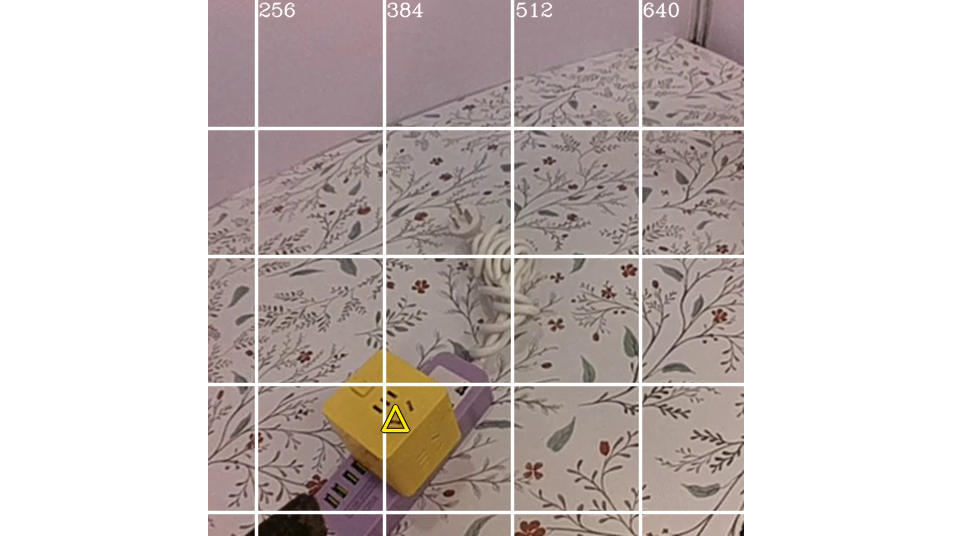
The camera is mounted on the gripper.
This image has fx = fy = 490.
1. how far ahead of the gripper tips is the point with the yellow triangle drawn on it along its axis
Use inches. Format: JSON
{"answer_in": 5.7}
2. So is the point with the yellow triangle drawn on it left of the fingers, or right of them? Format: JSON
{"answer": "left"}
